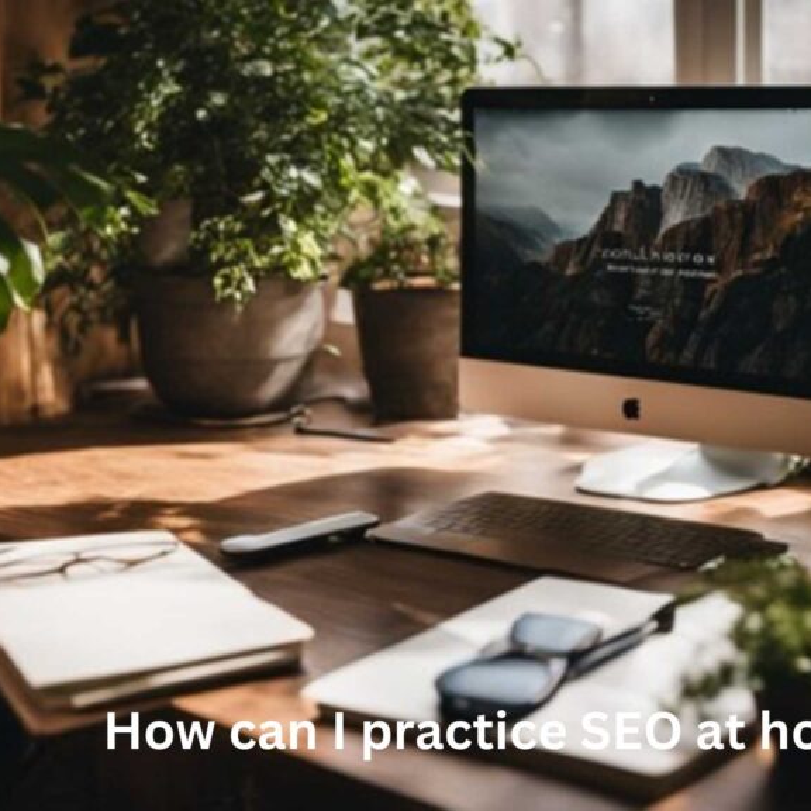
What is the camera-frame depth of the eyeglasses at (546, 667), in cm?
134.9
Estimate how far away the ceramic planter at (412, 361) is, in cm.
248.0
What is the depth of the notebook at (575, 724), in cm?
138.6
